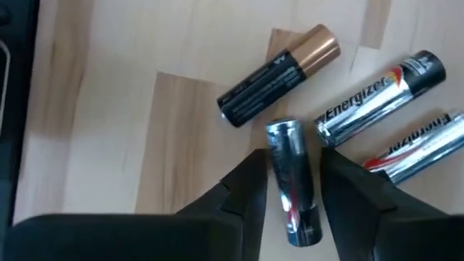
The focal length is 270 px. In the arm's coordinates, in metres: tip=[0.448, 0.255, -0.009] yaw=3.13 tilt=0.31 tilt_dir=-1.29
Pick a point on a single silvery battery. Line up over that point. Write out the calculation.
Single silvery battery: at (290, 174)
Where the gripper would land: (291, 161)
Error right in the picture ≈ 0.000 m
Error up in the picture ≈ 0.000 m
Picture right, in the arm's axes = (cos(yaw), sin(yaw)) = (cos(3.13), sin(3.13)) = (-1.000, 0.012)
Picture up, in the arm's axes = (-sin(yaw), cos(yaw)) = (-0.012, -1.000)
Move = error right · picture right + error up · picture up = 0.000 · (-1.000, 0.012) + 0.000 · (-0.012, -1.000) = (0.000, 0.000) m
Target = tip + move = (0.448, 0.255) + (0.000, 0.000) = (0.448, 0.255) m
Distance to move = √(0.000² + 0.000²) = 0.000 m
Lined up before the move (within 0.02 m)? 0.000 < 0.02, so yes
